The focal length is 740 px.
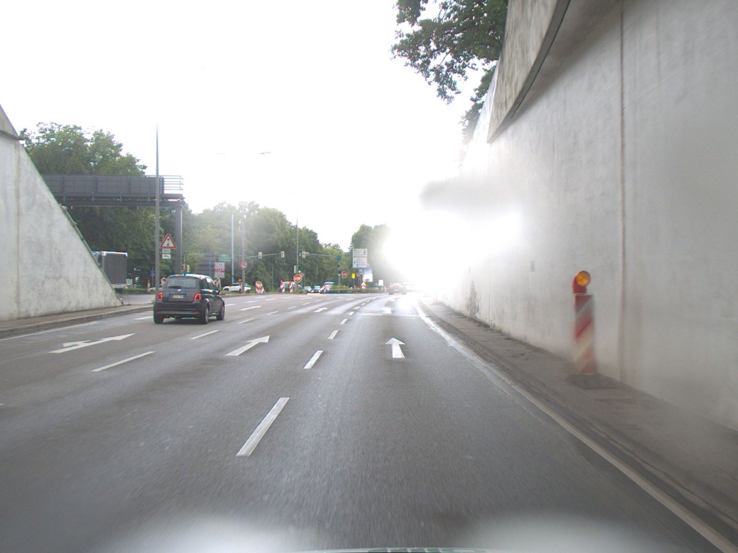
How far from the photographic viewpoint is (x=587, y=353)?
9975mm

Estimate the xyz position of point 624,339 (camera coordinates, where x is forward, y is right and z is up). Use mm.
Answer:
(9885, 3423, -802)

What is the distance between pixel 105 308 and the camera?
2542 cm

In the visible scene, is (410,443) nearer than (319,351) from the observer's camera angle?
Yes

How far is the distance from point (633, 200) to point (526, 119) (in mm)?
7390

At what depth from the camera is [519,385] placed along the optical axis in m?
10.6

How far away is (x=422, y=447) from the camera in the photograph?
667cm

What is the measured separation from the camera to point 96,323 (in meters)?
20.4

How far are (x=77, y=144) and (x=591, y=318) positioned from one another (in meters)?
63.0

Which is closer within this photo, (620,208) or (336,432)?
(336,432)

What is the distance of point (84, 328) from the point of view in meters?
18.6

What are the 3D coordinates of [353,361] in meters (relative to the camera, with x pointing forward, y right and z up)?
(13.22, -0.27, -1.44)

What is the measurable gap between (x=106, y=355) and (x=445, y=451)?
8252mm

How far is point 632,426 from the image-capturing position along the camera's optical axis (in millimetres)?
7107

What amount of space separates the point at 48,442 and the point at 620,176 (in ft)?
25.4

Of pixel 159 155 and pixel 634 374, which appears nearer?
pixel 634 374

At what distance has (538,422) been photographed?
789 cm

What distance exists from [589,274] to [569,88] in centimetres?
340

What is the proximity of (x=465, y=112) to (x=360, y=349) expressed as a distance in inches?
1204

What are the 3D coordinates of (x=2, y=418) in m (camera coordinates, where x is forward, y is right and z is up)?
(7.53, -3.66, -1.35)

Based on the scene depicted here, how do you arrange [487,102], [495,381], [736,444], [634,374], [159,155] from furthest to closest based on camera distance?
[159,155] → [487,102] → [495,381] → [634,374] → [736,444]

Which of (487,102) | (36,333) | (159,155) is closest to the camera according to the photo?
(36,333)

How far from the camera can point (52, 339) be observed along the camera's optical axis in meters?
15.5
